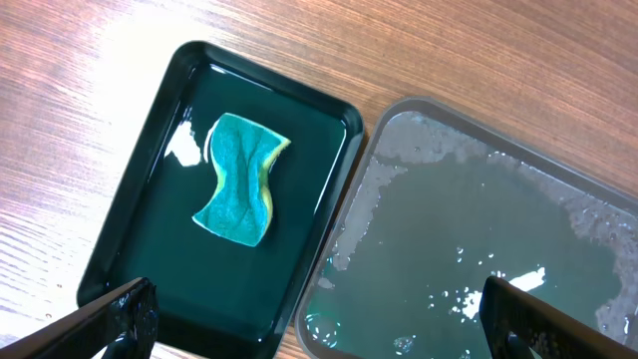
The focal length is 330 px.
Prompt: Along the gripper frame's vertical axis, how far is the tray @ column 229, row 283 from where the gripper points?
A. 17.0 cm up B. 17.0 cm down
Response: B.

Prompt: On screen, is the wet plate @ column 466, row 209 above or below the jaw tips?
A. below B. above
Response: B.

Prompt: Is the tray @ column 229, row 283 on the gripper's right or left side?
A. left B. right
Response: A.

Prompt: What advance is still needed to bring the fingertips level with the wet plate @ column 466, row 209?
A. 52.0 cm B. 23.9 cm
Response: B.

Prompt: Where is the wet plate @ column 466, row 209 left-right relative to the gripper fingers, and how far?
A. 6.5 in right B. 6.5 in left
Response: A.

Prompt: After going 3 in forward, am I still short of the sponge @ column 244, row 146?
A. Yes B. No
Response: A.

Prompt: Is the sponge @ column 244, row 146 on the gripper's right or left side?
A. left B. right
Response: A.

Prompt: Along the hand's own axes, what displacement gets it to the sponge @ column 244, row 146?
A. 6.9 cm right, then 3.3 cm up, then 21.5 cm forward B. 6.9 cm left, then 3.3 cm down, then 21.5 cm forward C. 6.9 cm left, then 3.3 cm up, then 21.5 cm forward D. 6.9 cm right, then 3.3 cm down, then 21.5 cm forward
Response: B.

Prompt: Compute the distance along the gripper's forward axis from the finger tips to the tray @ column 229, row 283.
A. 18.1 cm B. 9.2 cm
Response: A.

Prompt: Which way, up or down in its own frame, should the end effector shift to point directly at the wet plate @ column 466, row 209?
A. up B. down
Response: B.

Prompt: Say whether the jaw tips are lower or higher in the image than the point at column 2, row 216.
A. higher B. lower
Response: B.

